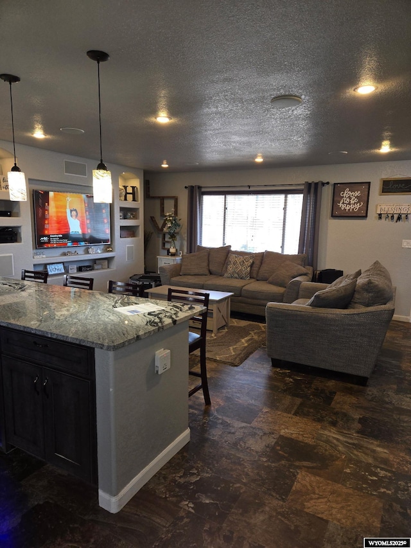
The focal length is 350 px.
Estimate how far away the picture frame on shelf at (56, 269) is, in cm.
592.6
